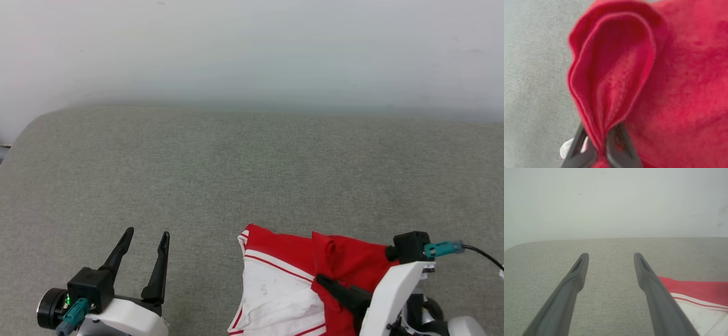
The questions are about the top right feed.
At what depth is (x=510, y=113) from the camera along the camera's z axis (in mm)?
348

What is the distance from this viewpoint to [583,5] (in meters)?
0.313

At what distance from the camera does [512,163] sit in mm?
317

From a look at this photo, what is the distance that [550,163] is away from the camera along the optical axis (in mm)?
264

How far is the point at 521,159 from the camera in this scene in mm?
304

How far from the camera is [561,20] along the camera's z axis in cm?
33.3

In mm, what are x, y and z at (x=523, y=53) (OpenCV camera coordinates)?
(-145, -48, 374)

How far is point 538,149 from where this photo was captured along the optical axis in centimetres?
28.6

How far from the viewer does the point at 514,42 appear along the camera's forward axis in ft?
1.355

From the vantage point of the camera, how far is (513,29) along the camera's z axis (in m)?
0.438
